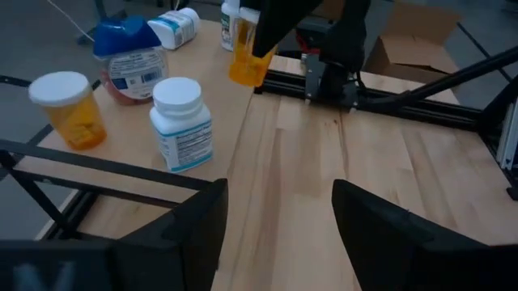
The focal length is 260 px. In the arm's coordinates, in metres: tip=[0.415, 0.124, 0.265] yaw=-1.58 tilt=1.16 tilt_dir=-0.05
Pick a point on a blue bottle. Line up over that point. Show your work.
Blue bottle: at (129, 60)
Going straight down, the gripper lands: below the image
Gap right in the image ≈ -0.150 m
Gap up in the image ≈ 0.205 m
Image right, in the arm's axes = (cos(yaw), sin(yaw)) = (cos(-1.58), sin(-1.58)) = (-0.009, -1.000)
Image up, in the arm's axes = (-sin(yaw), cos(yaw)) = (1.000, -0.009)
Move = gap right × image right + gap up × image up = -0.150 × (-0.009, -1.000) + 0.205 × (1.000, -0.009) = (0.206, 0.148) m
Target = tip + move = (0.415, 0.124) + (0.206, 0.148) = (0.621, 0.272) m
Length of the move = √(0.206² + 0.148²) = 0.254 m
Already lined up (within 0.02 m)? 0.254 ≥ 0.02, so no
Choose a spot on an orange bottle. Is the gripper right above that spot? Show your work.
Orange bottle: at (69, 109)
Going straight down, the gripper lands: below the image
Gap right in the image ≈ -0.175 m
Gap up in the image ≈ 0.123 m
Image right, in the arm's axes = (cos(yaw), sin(yaw)) = (cos(-1.58), sin(-1.58)) = (-0.009, -1.000)
Image up, in the arm's axes = (-sin(yaw), cos(yaw)) = (1.000, -0.009)
Move = gap right × image right + gap up × image up = -0.175 × (-0.009, -1.000) + 0.123 × (1.000, -0.009) = (0.125, 0.174) m
Target = tip + move = (0.415, 0.124) + (0.125, 0.174) = (0.540, 0.298) m
Length of the move = √(0.125² + 0.174²) = 0.214 m
Lined up (within 0.02 m)? 0.214 ≥ 0.02, so no
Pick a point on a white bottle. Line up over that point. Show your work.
White bottle: at (182, 121)
Going straight down, the gripper lands: below the image
Gap right in the image ≈ -0.071 m
Gap up in the image ≈ 0.107 m
Image right, in the arm's axes = (cos(yaw), sin(yaw)) = (cos(-1.58), sin(-1.58)) = (-0.009, -1.000)
Image up, in the arm's axes = (-sin(yaw), cos(yaw)) = (1.000, -0.009)
Move = gap right × image right + gap up × image up = -0.071 × (-0.009, -1.000) + 0.107 × (1.000, -0.009) = (0.108, 0.070) m
Target = tip + move = (0.415, 0.124) + (0.108, 0.070) = (0.523, 0.194) m
Length of the move = √(0.108² + 0.070²) = 0.129 m
Already lined up (within 0.02 m)? 0.129 ≥ 0.02, so no
